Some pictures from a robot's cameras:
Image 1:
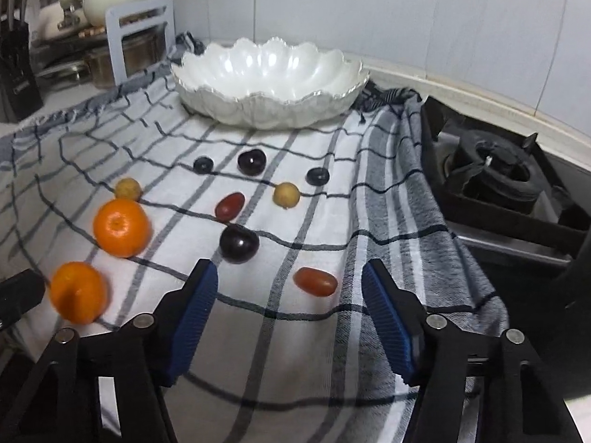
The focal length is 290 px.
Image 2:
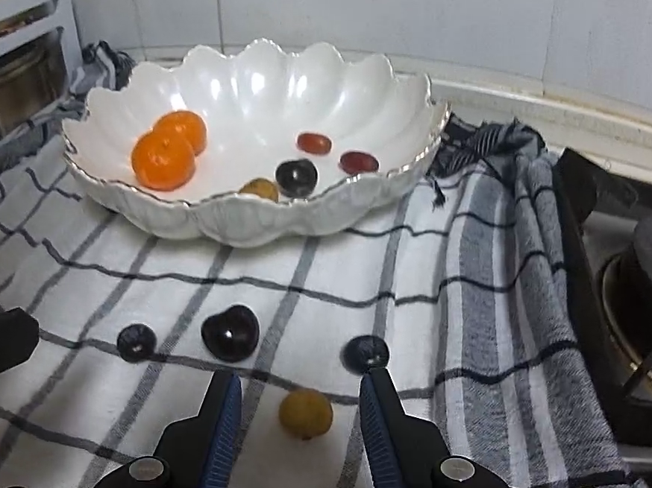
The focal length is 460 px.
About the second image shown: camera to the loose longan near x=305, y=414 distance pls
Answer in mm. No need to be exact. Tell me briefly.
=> 187 millimetres.
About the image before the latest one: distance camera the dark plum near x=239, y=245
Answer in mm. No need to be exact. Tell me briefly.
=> 203 millimetres, roughly.
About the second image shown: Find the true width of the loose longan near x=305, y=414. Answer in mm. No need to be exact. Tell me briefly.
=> The loose longan near x=305, y=414: about 24 millimetres.
